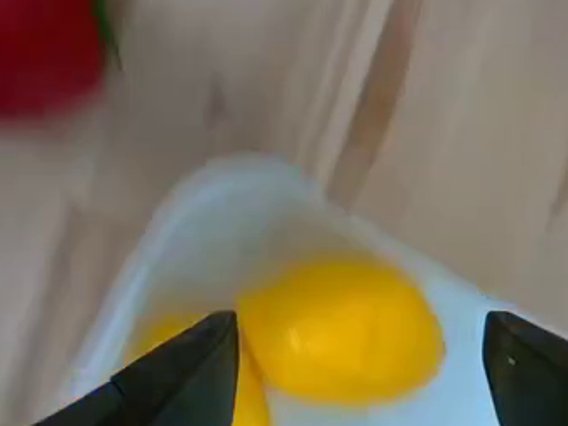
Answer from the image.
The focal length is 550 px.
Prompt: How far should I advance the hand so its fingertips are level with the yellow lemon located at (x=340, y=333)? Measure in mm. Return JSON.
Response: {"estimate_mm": 54}

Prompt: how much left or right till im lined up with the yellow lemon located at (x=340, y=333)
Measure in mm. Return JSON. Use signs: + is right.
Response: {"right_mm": -3}

